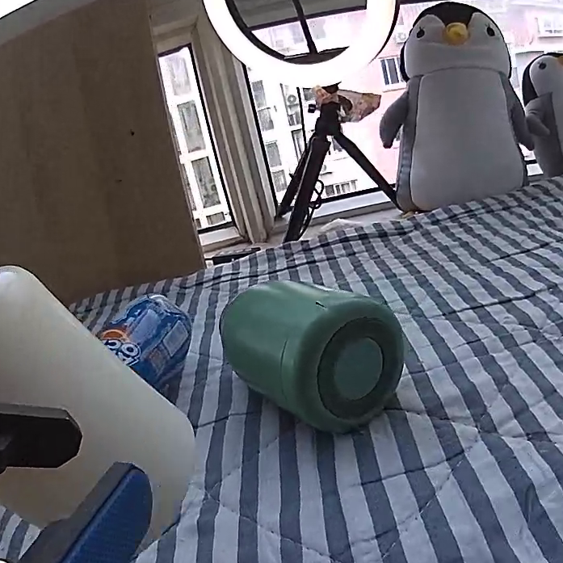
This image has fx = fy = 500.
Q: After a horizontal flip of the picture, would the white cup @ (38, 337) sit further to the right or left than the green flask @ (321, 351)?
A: Right.
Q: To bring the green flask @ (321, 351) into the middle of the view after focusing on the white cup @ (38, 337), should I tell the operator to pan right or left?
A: Right.
